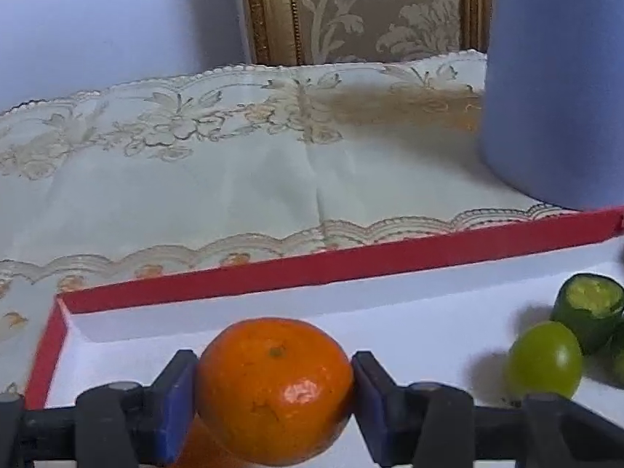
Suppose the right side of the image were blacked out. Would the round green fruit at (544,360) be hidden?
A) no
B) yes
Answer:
B) yes
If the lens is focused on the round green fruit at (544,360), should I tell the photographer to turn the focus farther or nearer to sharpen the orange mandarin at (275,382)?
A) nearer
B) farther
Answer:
A) nearer
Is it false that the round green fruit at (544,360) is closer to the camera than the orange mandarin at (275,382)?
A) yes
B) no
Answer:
A) yes
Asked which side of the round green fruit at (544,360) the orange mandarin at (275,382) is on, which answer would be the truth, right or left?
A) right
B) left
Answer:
B) left
